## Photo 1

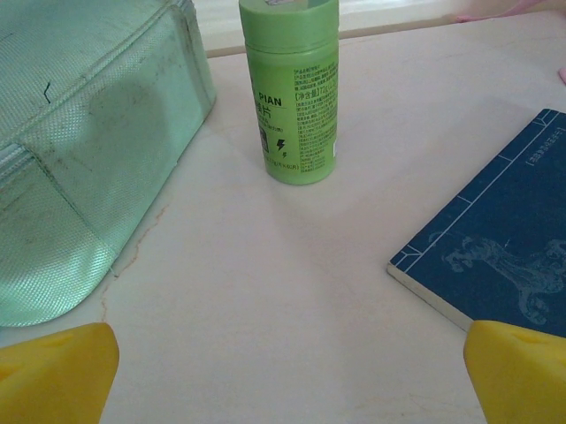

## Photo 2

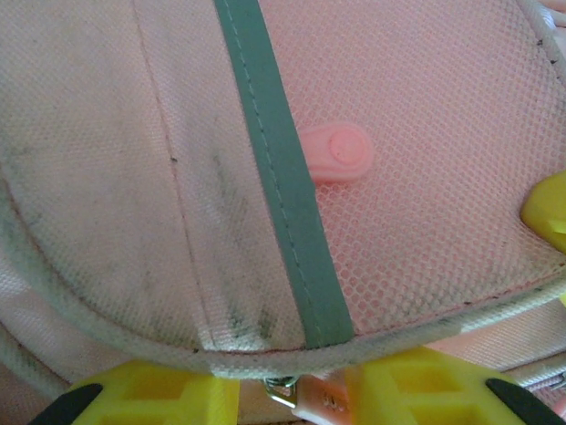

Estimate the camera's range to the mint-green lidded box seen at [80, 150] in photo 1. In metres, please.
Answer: It's 0.168 metres away.
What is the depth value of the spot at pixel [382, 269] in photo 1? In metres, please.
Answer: Around 0.184 metres.
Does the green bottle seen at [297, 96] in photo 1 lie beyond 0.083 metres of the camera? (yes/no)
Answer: Yes.
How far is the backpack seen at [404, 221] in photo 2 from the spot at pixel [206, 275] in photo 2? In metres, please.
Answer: It comes to 0.043 metres.
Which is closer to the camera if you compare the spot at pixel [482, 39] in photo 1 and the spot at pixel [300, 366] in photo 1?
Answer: the spot at pixel [300, 366] in photo 1
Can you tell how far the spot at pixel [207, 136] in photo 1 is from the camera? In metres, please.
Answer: I'd estimate 0.283 metres.
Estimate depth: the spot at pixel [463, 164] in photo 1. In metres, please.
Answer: About 0.230 metres from the camera.
